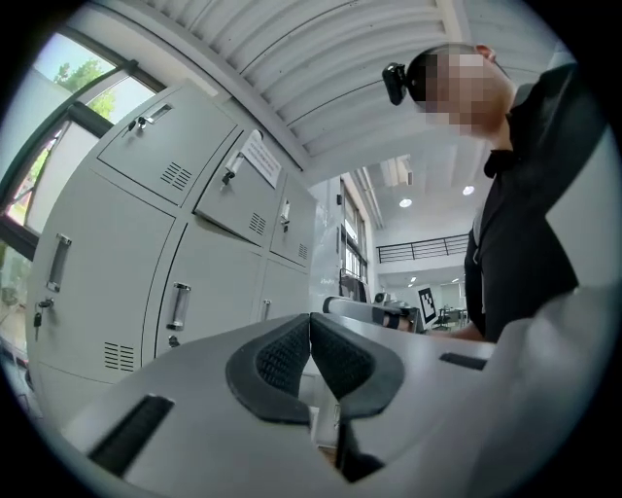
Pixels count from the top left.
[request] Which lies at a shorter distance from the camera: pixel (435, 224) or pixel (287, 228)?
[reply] pixel (287, 228)
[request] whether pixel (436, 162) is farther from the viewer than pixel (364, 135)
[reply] Yes
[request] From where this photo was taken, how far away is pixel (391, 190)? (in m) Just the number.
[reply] 4.65
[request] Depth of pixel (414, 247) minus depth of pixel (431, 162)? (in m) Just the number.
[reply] 2.11
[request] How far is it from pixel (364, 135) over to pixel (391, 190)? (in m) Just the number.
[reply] 4.09
